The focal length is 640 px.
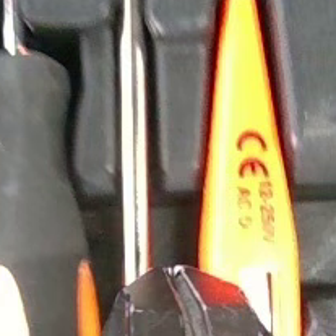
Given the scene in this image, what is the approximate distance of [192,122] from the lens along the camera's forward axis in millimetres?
122

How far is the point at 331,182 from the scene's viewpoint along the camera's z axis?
0.12 m

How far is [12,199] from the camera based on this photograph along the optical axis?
114 millimetres

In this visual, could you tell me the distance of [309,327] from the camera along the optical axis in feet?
0.38

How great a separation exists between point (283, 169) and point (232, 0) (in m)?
0.03

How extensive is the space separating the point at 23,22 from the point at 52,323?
0.06m

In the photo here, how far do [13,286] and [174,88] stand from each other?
0.05 m

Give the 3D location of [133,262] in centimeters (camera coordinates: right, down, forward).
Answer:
(-0.6, 1.8, 11.8)

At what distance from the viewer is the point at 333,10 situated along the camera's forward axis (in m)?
0.12

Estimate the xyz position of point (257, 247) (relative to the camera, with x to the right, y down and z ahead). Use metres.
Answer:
(0.016, 0.014, 0.114)

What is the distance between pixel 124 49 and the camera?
123 millimetres

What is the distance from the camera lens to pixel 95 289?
119 mm

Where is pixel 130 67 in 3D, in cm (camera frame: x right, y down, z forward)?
(-0.7, -1.8, 12.2)

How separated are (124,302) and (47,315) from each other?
0.03 metres

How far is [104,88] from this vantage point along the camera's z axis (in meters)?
0.12

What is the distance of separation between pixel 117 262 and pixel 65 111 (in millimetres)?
30

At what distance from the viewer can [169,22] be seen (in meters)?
0.12
